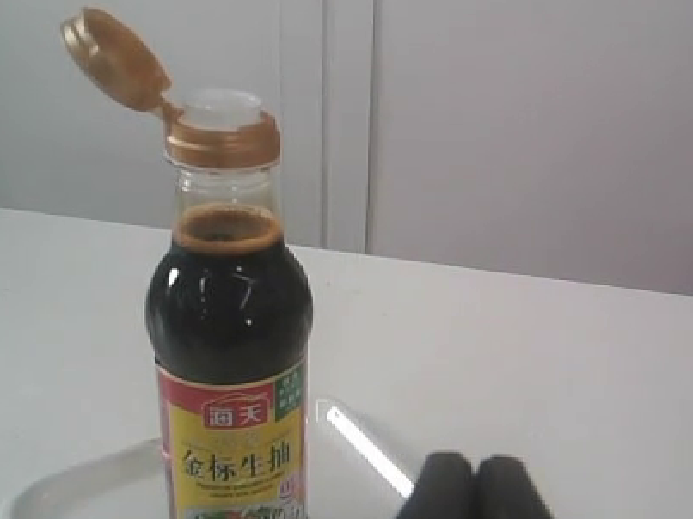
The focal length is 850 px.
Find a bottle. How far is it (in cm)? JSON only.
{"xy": [229, 296], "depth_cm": 32.6}
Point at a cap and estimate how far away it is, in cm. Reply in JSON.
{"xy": [222, 131], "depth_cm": 30.7}
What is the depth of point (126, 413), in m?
0.538
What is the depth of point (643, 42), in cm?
99.2
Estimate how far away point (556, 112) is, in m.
1.050
